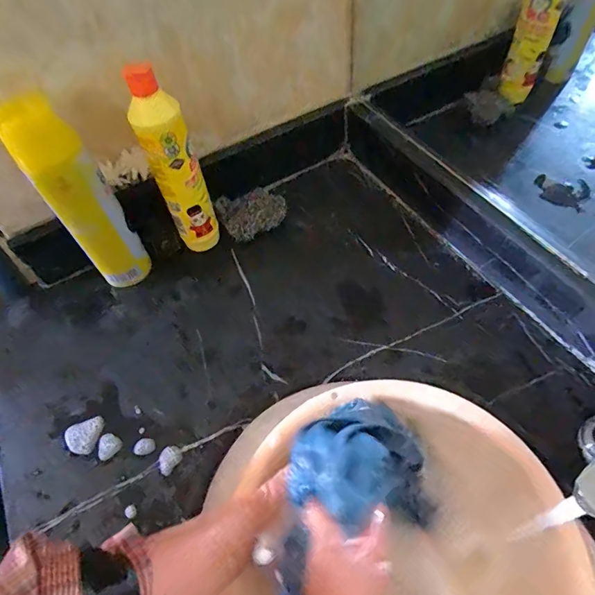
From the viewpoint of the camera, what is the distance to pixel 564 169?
62.9cm

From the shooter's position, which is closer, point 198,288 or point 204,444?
point 204,444

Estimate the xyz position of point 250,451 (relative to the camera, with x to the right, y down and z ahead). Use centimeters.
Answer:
(-4.9, 16.2, 44.2)

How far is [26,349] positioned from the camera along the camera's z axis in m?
0.537

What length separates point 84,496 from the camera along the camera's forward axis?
420mm

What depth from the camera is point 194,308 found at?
0.533m

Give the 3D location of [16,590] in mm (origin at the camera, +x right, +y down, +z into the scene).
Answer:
(-163, 170, 245)

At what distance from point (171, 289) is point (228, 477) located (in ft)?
0.819

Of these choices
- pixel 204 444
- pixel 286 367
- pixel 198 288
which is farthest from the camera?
pixel 198 288

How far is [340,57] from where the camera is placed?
1.896 feet

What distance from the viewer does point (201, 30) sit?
43.8cm

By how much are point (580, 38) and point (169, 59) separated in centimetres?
66.9

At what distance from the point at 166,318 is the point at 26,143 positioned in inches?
9.55

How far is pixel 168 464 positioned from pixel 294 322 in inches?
8.16

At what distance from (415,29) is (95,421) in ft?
2.176

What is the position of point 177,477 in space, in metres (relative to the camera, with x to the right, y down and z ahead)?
(-0.121, 0.180, 0.422)

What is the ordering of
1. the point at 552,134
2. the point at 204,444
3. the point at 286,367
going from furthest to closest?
the point at 552,134
the point at 286,367
the point at 204,444

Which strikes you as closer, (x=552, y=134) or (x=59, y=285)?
(x=59, y=285)

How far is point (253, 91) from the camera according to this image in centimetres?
54.6

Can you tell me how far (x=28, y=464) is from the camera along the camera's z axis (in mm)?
442

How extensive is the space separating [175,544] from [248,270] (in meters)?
0.330

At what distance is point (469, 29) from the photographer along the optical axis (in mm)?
642

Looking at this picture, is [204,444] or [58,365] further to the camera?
[58,365]
